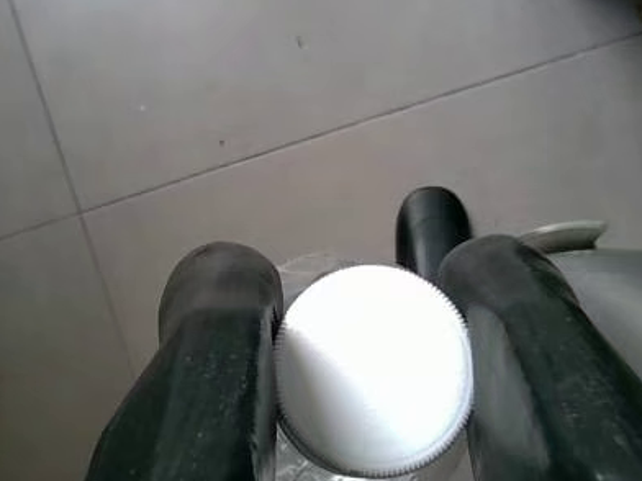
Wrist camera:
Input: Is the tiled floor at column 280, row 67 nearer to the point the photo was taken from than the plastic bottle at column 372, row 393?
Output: nope
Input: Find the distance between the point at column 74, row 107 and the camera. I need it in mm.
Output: 677 millimeters
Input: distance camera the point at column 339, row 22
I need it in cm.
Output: 63.3 centimeters
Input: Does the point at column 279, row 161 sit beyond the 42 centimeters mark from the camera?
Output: yep
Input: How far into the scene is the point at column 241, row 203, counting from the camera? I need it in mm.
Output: 664 millimeters
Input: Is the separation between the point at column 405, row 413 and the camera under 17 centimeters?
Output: yep
